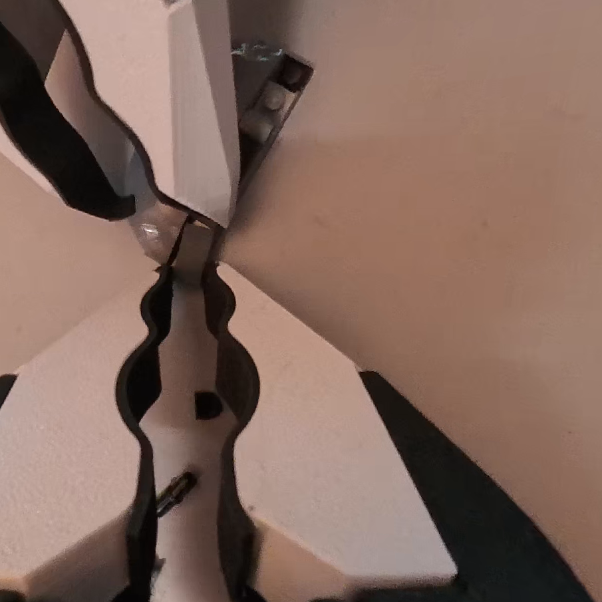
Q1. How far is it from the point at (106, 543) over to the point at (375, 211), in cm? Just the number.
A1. 11.2

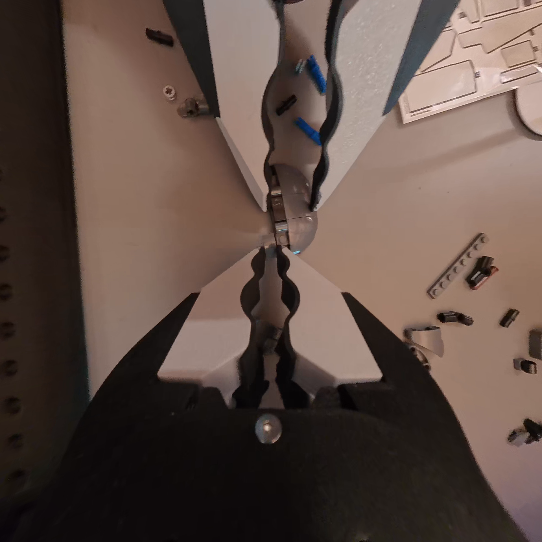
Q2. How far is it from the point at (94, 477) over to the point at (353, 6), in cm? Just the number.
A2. 14.1

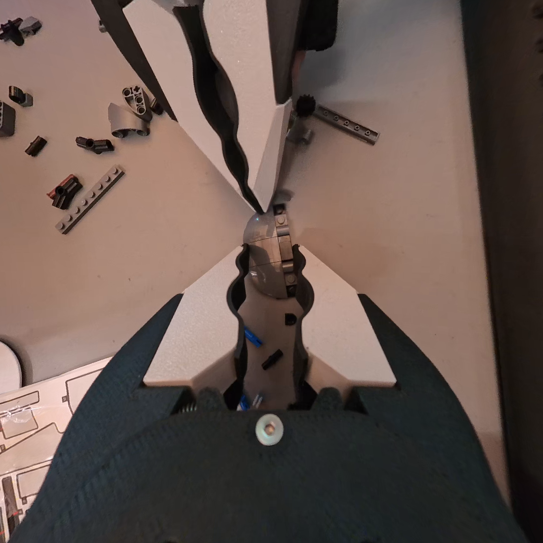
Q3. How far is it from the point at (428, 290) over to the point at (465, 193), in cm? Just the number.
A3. 7.0

